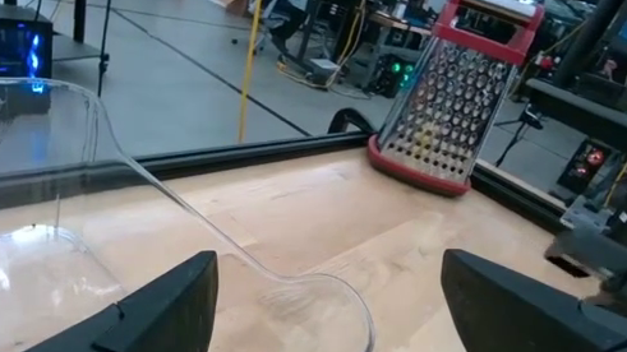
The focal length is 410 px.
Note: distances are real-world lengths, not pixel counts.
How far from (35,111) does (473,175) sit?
59.3 centimetres

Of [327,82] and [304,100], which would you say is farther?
[327,82]

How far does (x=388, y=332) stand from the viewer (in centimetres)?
31.2

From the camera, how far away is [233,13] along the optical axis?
6.12m

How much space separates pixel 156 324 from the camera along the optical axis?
0.07 meters

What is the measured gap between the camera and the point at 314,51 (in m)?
4.86

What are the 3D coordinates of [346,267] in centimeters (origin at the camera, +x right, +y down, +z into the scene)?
(2.9, 8.1, 36.8)

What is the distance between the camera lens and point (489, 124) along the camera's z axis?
55.3 centimetres

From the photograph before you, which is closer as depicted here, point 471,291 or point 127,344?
point 127,344

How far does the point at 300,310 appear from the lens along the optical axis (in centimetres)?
30.0

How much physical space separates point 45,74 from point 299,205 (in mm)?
2288

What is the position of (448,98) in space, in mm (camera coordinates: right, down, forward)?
(173, -99, 545)

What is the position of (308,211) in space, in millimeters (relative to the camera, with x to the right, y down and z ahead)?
(-6, 37, 434)

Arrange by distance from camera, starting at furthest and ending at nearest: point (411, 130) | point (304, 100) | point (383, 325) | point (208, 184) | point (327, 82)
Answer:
point (327, 82), point (304, 100), point (411, 130), point (208, 184), point (383, 325)

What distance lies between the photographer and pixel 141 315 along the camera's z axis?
0.07m

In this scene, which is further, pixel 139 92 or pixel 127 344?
pixel 139 92

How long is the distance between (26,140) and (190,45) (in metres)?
4.45

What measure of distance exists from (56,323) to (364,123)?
0.53 m

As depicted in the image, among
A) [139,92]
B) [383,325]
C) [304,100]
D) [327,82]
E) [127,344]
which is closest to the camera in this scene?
[127,344]

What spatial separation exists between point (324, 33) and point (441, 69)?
4.52 metres

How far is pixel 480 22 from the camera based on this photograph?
53.0 centimetres

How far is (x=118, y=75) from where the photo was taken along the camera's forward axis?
2966mm

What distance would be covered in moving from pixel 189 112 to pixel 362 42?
2.60 metres
